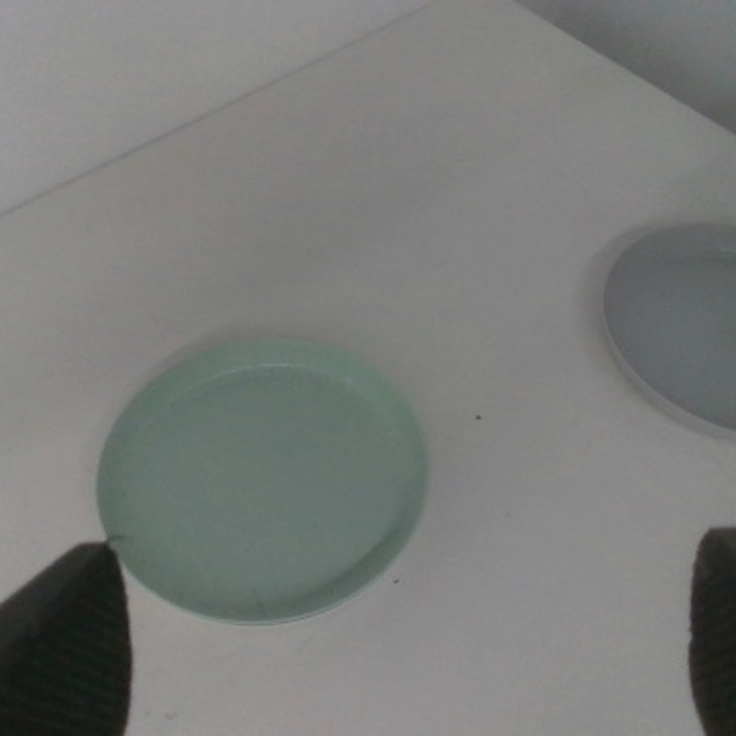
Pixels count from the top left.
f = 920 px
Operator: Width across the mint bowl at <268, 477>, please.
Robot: 188 mm
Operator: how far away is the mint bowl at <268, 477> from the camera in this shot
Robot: Somewhere near 546 mm.
